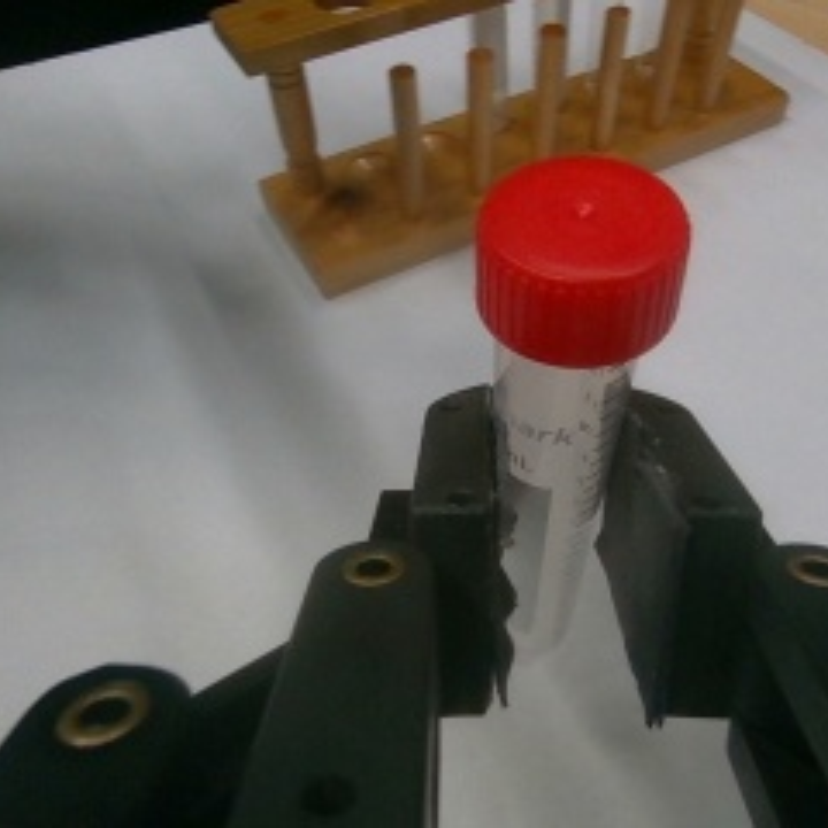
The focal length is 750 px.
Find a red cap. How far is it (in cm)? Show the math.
Pixel: (584, 215)
Edge pixels: (583, 156), (583, 367)
Apparent size = 367 - 156 = 211 px
True size ≈ 2.0 cm
Distance = focal length × true size / apparent size = 750 × 2.0 / 211 = 7.1 cm
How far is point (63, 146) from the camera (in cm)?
35.5
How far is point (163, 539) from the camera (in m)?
0.226
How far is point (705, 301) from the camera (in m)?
0.287
